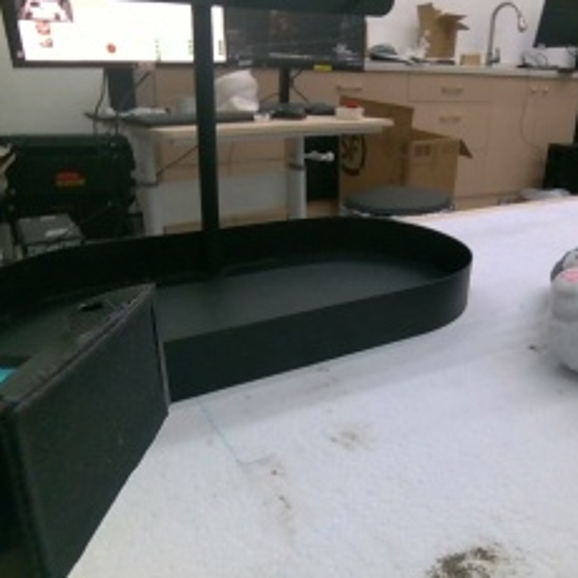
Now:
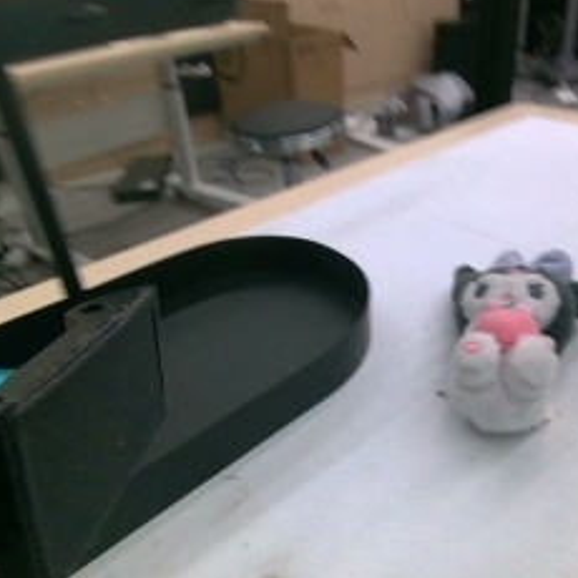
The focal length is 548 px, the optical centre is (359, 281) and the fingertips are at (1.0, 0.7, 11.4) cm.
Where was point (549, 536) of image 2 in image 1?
out of view
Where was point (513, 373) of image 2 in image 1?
out of view
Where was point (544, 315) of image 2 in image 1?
out of view
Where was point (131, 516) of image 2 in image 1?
[224, 376]
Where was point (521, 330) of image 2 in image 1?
out of view
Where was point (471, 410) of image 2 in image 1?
[564, 341]
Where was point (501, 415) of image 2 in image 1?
out of view
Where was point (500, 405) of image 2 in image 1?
out of view
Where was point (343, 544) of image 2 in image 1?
[423, 425]
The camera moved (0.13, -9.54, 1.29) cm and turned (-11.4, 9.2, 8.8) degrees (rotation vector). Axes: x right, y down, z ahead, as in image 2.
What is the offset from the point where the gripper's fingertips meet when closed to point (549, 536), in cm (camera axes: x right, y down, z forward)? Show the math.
Match in image 1: out of view, so can't triangulate
Depth by eye ≈ 22.1 cm
Right of the camera = (x − centre x) × depth ÷ focal length = (549 − 359) × 22.1 ÷ 548 = 7.7 cm
Down from the camera = (y − centre y) × depth ÷ focal length = (536 − 281) × 22.1 ÷ 548 = 10.3 cm
Offset = (right, down, depth) − fingertips = (7.7, 10.3, 22.1) − (1.0, 0.7, 11.4) = (6.7, 9.6, 10.7) cm
Would closing now pinch that exact spot? no
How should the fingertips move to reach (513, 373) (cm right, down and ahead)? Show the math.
Match in image 1: out of view, so can't triangulate
Depth by eye ≈ 23.9 cm
Right of the camera = (x − centre x) × depth ÷ focal length = (513 − 359) × 23.9 ÷ 548 = 6.7 cm
Down from the camera = (y − centre y) × depth ÷ focal length = (373 − 281) × 23.9 ÷ 548 = 4.0 cm
Offset = (right, down, depth) − fingertips = (6.7, 4.0, 23.9) − (1.0, 0.7, 11.4) = (5.7, 3.3, 12.5) cm
Would closing now pinch that exact spot? no
